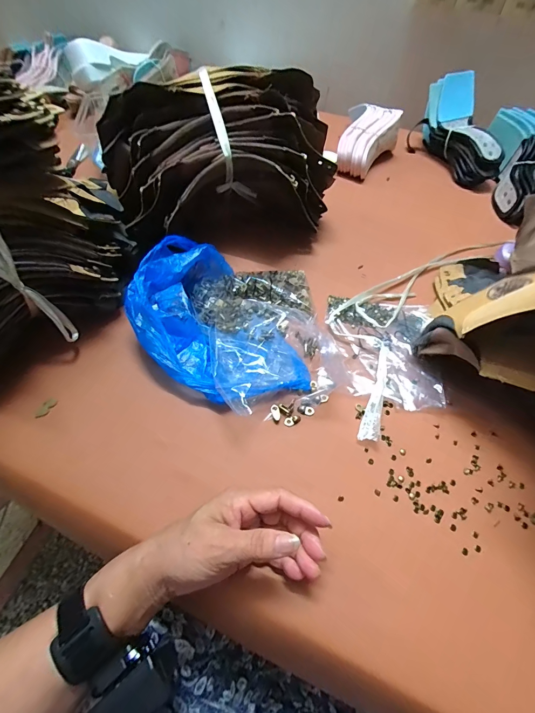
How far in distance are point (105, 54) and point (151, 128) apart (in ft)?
2.192

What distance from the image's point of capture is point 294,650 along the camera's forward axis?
26.7 cm

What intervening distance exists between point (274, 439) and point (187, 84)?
47.4 centimetres

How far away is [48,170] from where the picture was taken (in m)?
0.336

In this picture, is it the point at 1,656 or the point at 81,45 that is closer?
the point at 1,656

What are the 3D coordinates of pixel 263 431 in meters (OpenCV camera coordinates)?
(-0.004, 0.080, 0.341)

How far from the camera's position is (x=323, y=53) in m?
0.791

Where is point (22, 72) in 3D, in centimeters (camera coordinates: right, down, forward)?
(-70.8, -82.3, 92.6)

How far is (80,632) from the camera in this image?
22.4 centimetres

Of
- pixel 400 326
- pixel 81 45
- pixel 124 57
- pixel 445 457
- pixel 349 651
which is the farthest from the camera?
pixel 124 57

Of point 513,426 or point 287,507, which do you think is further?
point 513,426

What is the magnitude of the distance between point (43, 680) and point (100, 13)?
126.5cm

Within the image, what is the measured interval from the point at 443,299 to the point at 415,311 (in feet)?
0.156

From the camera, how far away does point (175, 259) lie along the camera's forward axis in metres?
0.406

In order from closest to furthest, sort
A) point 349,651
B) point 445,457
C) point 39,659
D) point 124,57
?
point 39,659 < point 349,651 < point 445,457 < point 124,57

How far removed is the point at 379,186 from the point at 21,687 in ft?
2.669

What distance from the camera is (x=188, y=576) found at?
0.226 meters

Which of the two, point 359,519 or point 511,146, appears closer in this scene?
point 359,519

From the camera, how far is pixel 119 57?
83.2 centimetres

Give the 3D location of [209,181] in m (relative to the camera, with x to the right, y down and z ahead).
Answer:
(-0.081, -0.245, 0.448)

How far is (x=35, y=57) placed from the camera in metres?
0.943

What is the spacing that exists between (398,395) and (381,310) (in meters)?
0.131

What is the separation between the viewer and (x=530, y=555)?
0.947 feet
